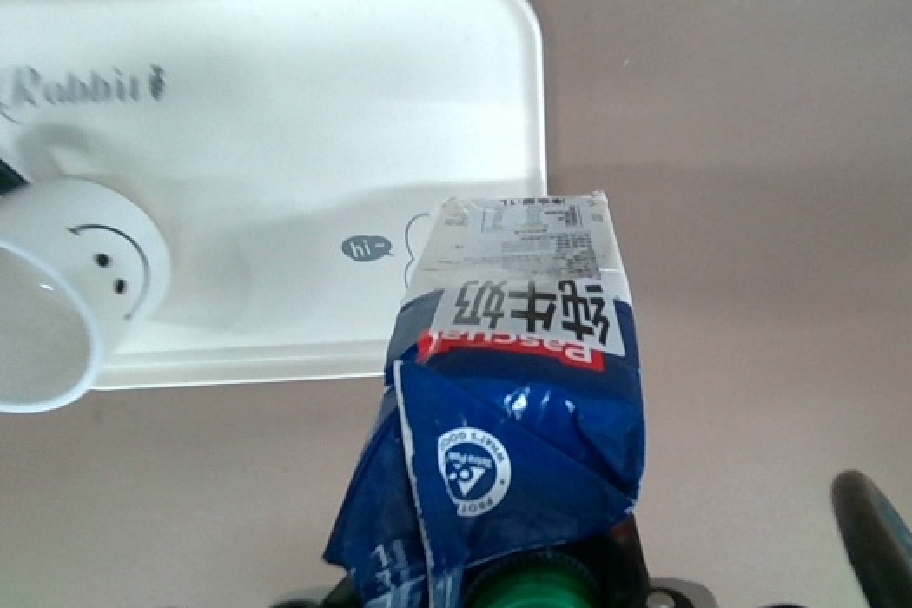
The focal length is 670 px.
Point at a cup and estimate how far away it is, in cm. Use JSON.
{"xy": [82, 257], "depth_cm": 29.8}
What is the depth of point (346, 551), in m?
0.120
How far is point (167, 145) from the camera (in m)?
0.345
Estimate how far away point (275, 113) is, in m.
0.341
